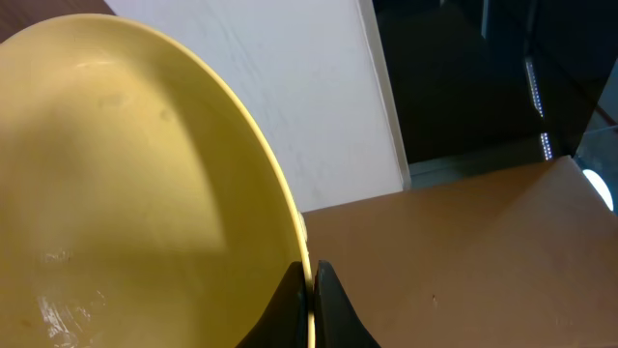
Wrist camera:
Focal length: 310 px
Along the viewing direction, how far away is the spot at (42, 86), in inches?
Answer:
Close to 5.2 inches.
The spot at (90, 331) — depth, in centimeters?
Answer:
That's 14.5 centimeters.
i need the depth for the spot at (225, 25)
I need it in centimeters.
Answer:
51.8 centimeters, roughly.
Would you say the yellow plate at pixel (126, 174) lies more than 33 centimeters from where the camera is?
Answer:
No
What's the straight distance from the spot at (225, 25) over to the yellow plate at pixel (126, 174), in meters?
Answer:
Around 0.455 meters, point to point.
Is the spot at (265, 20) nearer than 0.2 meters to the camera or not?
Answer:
No
